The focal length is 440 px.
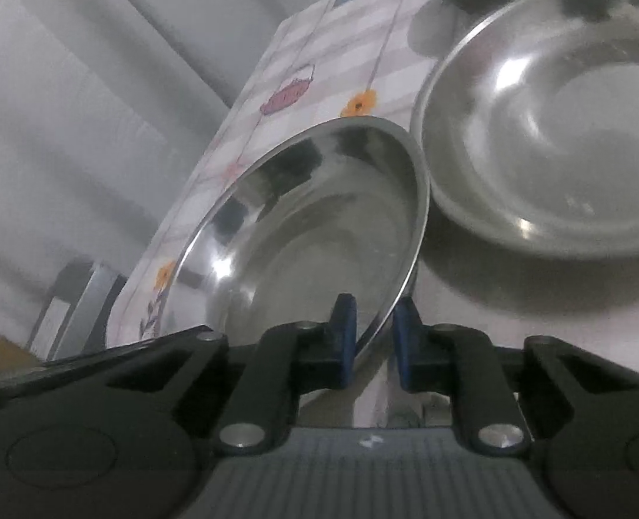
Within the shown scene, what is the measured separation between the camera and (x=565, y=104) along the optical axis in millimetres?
193

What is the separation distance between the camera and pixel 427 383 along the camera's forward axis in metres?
0.09

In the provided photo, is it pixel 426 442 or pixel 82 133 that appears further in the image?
pixel 82 133

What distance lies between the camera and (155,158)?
1.28 m

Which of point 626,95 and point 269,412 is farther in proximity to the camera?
point 626,95

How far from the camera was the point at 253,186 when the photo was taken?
9.60 inches

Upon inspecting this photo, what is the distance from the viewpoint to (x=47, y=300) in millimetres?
988

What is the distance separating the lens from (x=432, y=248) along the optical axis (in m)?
0.20

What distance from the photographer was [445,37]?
30.3cm

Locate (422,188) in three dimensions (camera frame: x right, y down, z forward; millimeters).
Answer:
(42, -29, 174)

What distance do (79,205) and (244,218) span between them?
1.10m

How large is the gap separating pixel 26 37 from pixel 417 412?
1364 millimetres

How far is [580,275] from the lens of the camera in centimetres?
15.0

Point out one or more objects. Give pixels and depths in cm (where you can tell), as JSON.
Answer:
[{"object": "large steel bowl", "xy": [613, 109], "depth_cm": 17.1}, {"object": "smaller steel bowl", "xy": [307, 227]}]

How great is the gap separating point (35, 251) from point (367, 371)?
1.18m

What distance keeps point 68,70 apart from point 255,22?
0.79m

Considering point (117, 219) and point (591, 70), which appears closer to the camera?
point (591, 70)

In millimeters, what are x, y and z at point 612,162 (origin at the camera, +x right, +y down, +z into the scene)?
(130, -41, 161)
